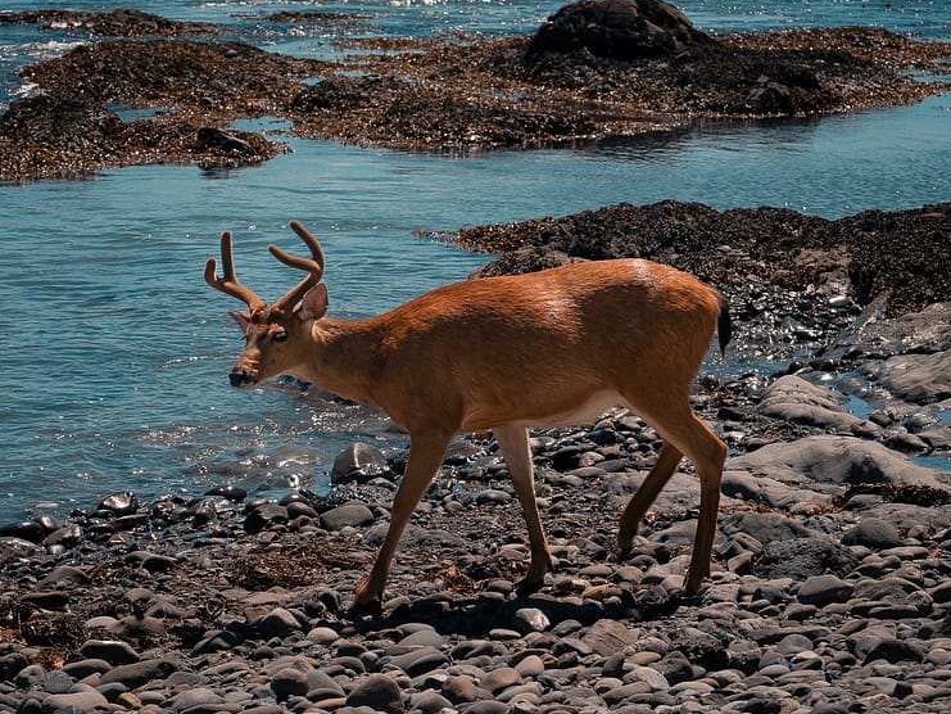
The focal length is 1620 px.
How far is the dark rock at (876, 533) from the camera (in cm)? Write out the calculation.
Endpoints: (845, 531), (903, 542)
Physical size ≈ 32.3 cm
Size in the image = √((903 - 845)² + (542 - 531)²) = 59 px
Depth = focal length · physical size / size in the image = 1620 · 32.3 / 59 = 886.9 cm
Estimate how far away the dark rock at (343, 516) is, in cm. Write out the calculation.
Endpoints: (319, 520), (373, 512)
Physical size ≈ 34.7 cm
Size in the image = √((373 - 319)² + (520 - 512)²) = 55 px
Depth = focal length · physical size / size in the image = 1620 · 34.7 / 55 = 1022.1 cm
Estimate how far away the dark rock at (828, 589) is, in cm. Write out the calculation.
Endpoints: (795, 596), (854, 588)
Physical size ≈ 29.8 cm
Size in the image = √((854 - 795)² + (596 - 588)²) = 60 px
Depth = focal length · physical size / size in the image = 1620 · 29.8 / 60 = 804.6 cm
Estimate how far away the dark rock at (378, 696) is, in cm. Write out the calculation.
Endpoints: (346, 699), (403, 699)
Physical size ≈ 25.6 cm
Size in the image = 403 - 346 = 57 px
Depth = focal length · physical size / size in the image = 1620 · 25.6 / 57 = 727.6 cm
